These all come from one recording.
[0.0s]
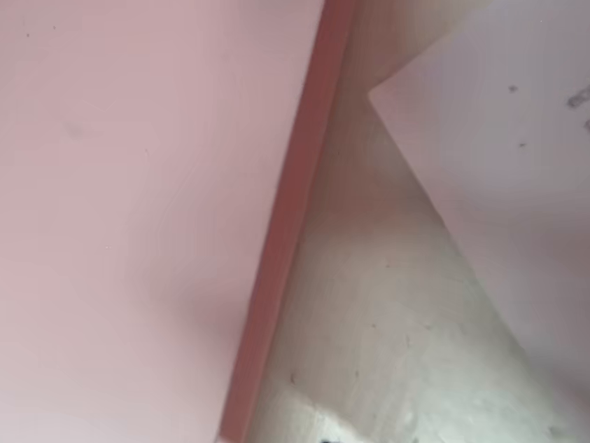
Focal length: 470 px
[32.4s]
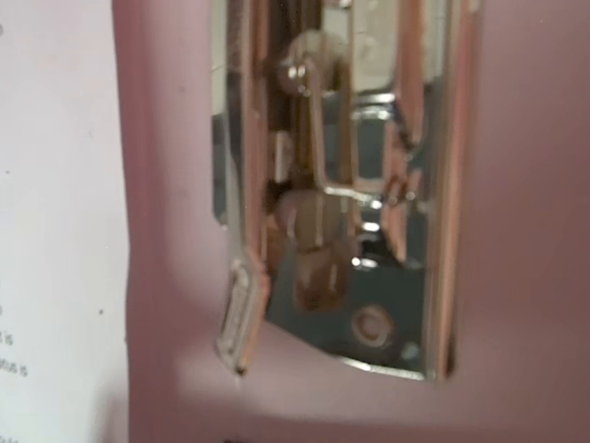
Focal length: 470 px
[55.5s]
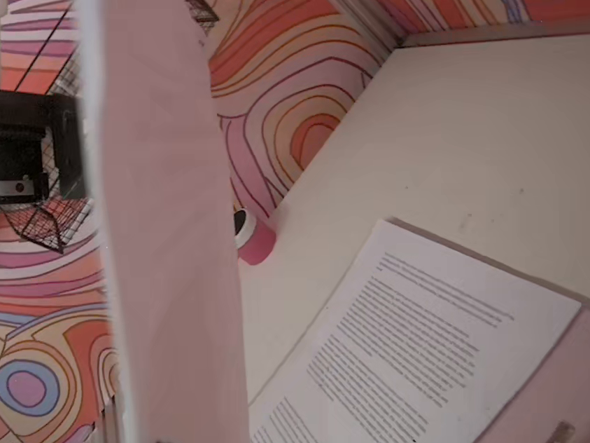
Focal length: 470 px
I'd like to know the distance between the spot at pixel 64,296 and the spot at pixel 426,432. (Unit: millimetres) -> 560 mm
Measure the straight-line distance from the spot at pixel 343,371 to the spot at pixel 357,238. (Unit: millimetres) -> 157 mm
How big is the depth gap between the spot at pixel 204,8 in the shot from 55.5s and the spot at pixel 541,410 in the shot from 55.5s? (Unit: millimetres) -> 307 mm
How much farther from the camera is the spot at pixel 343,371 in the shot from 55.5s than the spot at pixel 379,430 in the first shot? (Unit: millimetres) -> 361 mm
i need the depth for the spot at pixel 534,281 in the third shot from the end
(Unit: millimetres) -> 125 mm
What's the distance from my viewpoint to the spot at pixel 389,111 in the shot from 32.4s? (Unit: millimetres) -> 76 mm
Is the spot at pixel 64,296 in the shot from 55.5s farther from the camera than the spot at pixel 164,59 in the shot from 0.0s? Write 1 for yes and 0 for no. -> 1
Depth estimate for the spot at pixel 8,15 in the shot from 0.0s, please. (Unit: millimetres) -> 179 mm
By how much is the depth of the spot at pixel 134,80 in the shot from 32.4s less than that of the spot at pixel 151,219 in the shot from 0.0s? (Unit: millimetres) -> 45 mm
